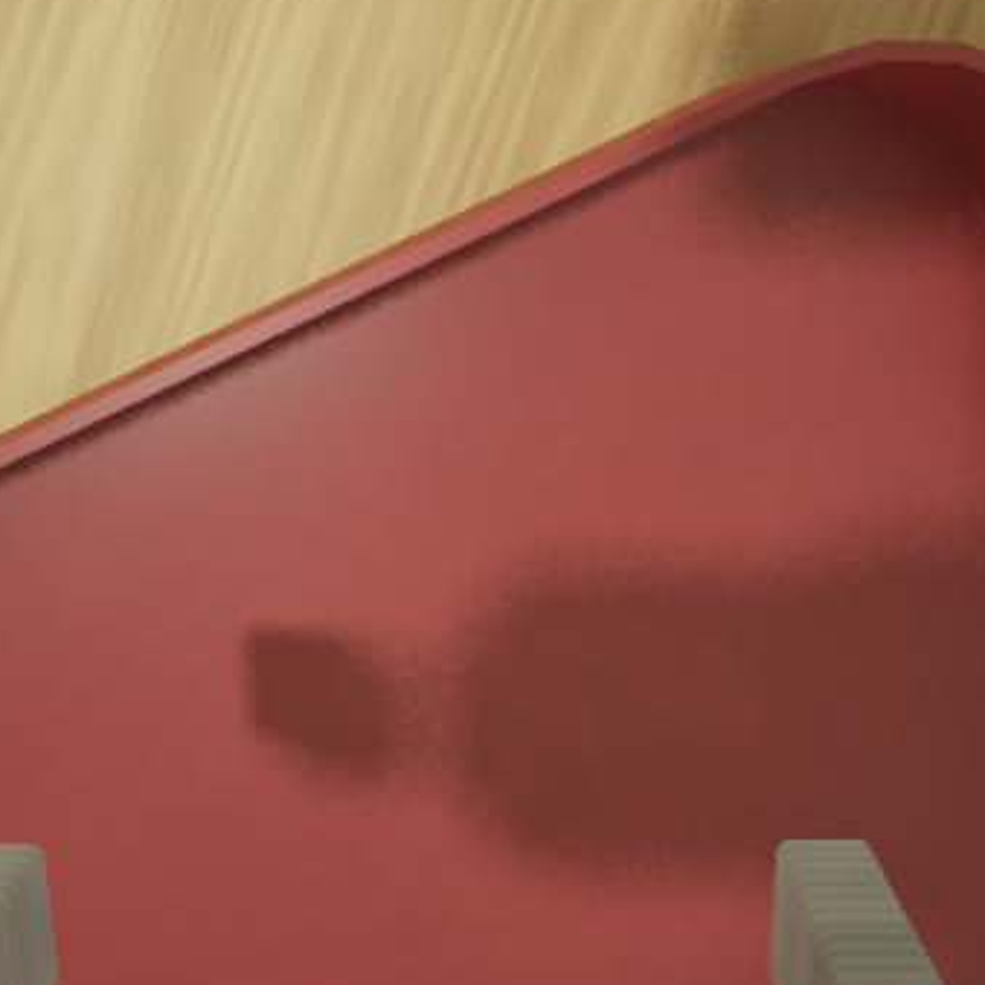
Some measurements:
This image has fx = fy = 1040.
teleop check: sideways distance from claw to the tray at x=541, y=652, in centimetres? Number only. Count right as positive.
+1.7
how do i move the hand so it points straight at the spot at pixel x=661, y=210, left/right and up/down
Give it in centimetres. Number only. Use signs: + is right and down.
(+3.5, -7.4)
Would the tray at x=541, y=652 remain out ahead of the end effector after it moves 3 cm forward? (yes/no)
Yes
Determine if the end effector, advanced 2.9 cm along its pointing direction, would still be short of the spot at pixel x=661, y=210. (yes/no)
Yes
